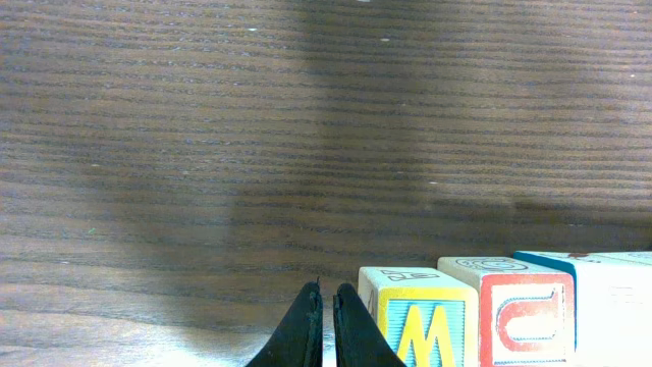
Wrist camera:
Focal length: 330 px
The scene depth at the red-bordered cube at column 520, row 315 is 9.3 cm.
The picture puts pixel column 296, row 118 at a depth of 12.3 cm.
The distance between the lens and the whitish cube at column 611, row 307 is 9.8 cm.
